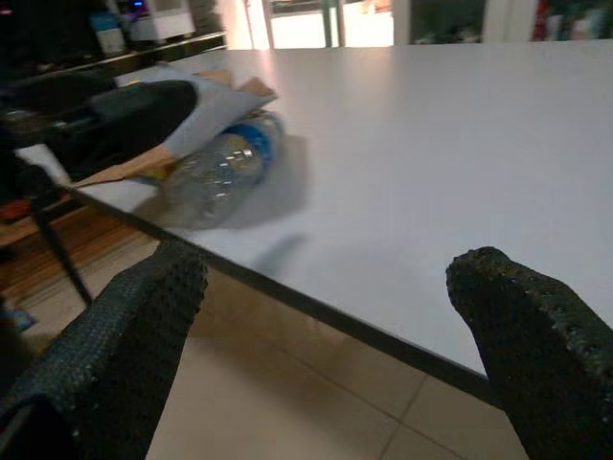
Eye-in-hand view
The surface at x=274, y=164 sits 32.5 cm from the camera.
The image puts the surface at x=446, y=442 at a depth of 77.9 cm.
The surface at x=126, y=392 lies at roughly 6.3 cm from the camera.
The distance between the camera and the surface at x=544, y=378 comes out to 6.7 cm.
